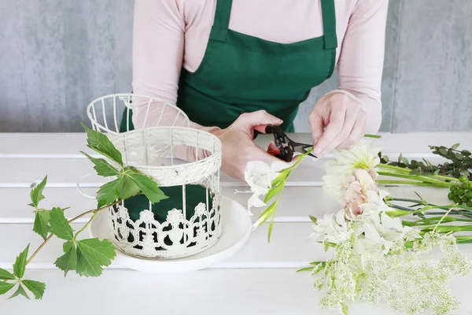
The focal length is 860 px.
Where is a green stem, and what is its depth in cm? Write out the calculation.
Location: (70, 221)
Opposite edges: (25, 264), (141, 193)
Apparent size = √((141 - 25)² + (264 - 193)²) = 136 px
True size ≈ 18.7 cm
Distance = focal length × true size / apparent size = 860 × 18.7 / 136 = 118.2 cm
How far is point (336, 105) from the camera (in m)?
1.513
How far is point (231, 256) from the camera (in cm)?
127.0
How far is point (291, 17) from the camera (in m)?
1.772
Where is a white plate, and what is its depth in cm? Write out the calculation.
Location: (197, 261)
Opposite edges: (92, 235), (249, 234)
Apparent size = √((249 - 92)² + (235 - 234)²) = 157 px
True size ≈ 23.3 cm
Distance = focal length × true size / apparent size = 860 × 23.3 / 157 = 127.6 cm
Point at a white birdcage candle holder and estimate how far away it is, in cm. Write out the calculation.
Location: (171, 175)
Opposite edges: (136, 96), (186, 255)
Apparent size = √((186 - 136)² + (255 - 96)²) = 167 px
True size ≈ 24.1 cm
Distance = focal length × true size / apparent size = 860 × 24.1 / 167 = 124.1 cm
